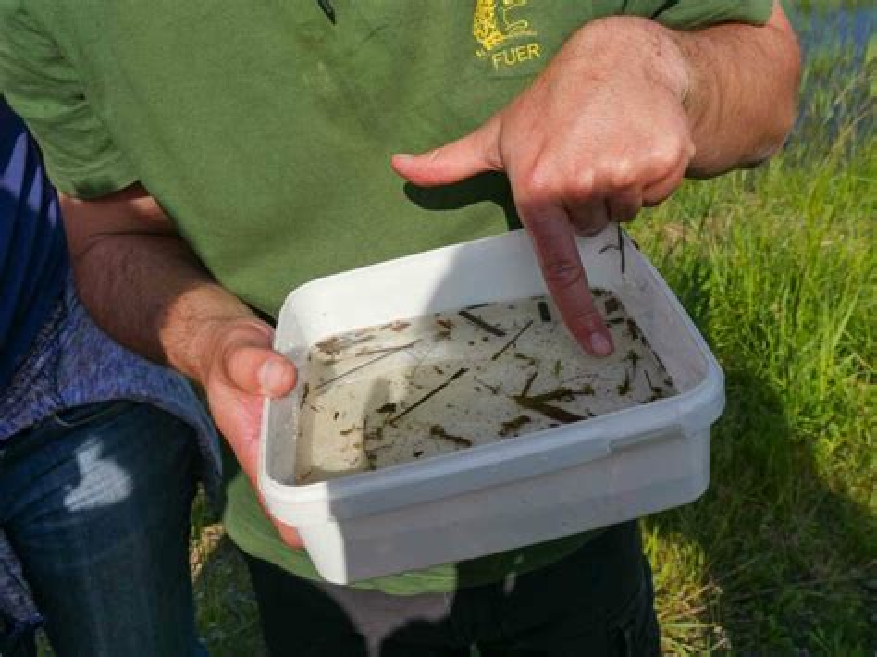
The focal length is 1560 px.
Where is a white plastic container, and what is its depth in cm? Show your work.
Location: (507, 467)
Endpoints: (259, 467), (722, 382)
Apparent size = sqrt((722 - 259)**2 + (467 - 382)**2) = 471 px
True size ~ 26.0 cm
Depth = focal length * true size / apparent size = 1560 * 26.0 / 471 = 86.1 cm
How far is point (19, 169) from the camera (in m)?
1.139
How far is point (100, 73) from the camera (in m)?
0.995
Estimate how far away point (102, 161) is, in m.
1.069
